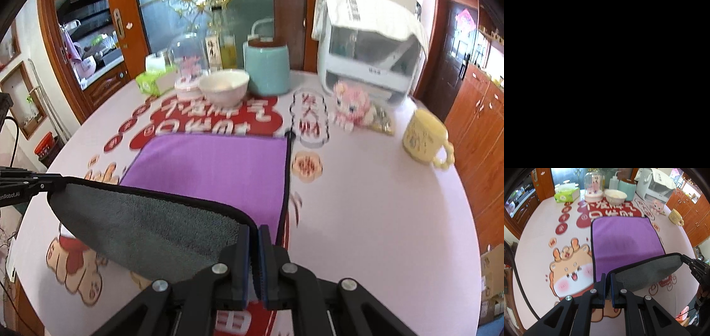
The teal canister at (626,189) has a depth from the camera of 30.9 cm.
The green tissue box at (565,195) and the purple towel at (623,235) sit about 38.1 cm from each other.
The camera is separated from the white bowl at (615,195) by 32.8 cm.
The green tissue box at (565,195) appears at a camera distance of 29.8 cm.
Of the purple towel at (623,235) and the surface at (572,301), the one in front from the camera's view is the surface at (572,301).
